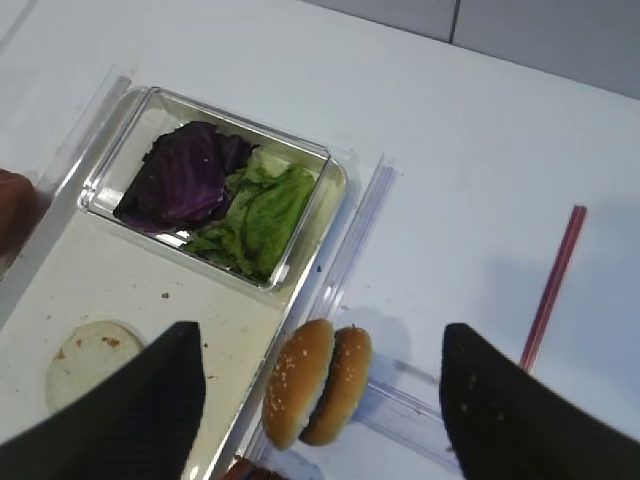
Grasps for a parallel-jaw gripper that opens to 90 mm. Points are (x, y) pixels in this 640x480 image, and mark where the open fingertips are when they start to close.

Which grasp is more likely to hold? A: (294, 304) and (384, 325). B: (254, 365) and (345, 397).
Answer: B

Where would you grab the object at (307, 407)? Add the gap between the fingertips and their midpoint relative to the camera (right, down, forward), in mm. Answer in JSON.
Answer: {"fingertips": [[256, 368], [342, 395]], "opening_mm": 63, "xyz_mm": [-17, 109, 340]}

